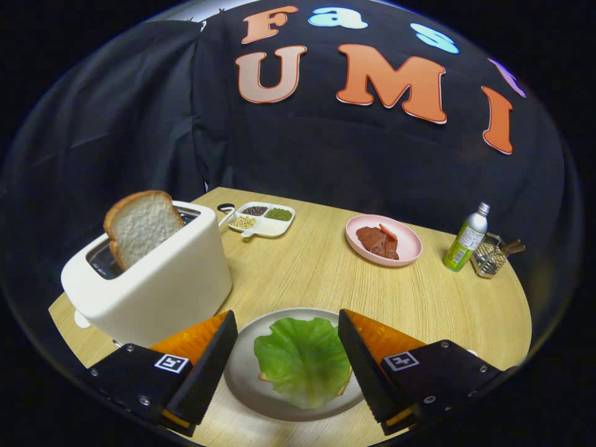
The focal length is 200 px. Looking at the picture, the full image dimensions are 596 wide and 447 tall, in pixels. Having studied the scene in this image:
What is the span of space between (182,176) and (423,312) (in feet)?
3.50

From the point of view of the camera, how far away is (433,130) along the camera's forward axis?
485mm

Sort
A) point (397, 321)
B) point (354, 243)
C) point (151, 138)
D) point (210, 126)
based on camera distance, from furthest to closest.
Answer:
point (210, 126)
point (151, 138)
point (354, 243)
point (397, 321)

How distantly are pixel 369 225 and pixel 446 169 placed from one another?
373 mm

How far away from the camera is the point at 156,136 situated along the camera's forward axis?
64.4 cm

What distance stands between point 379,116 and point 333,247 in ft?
1.68

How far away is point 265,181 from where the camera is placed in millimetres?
902

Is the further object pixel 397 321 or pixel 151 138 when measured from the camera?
pixel 151 138

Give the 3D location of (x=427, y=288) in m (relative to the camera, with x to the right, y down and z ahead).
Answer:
(0.280, 0.154, 0.351)

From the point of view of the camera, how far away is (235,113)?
0.77m

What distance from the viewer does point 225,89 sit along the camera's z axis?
713mm

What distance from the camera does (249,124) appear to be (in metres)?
0.78

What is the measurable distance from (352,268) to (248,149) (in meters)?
0.75

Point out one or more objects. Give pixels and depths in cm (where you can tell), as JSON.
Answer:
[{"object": "bread", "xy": [148, 232], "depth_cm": 16.5}, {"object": "table", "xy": [320, 274], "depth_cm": 38.7}, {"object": "grey plate", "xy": [246, 371], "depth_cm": 17.7}, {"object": "toaster", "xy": [159, 280], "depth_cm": 14.8}, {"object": "leafy greens", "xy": [302, 362]}, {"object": "green bottle", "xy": [466, 239]}]

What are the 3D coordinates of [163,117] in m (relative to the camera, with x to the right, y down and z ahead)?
(-0.576, -0.549, 0.625)

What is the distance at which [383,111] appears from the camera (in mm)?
528

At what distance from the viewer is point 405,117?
50.6 centimetres

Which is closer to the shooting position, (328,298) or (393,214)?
(328,298)
